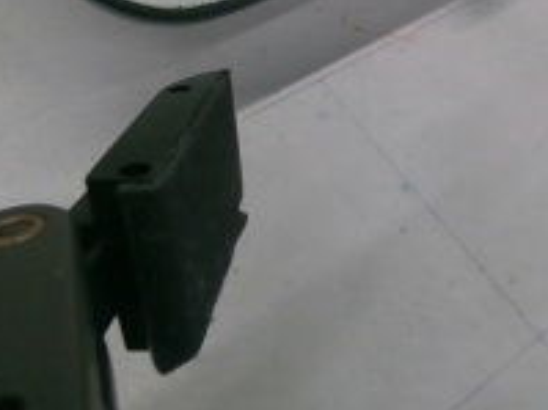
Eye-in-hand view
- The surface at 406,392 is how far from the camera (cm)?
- Maybe 13.1 cm.
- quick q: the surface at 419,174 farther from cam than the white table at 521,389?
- yes
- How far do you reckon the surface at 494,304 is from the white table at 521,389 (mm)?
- Approximately 20 mm.
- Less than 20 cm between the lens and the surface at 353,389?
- yes
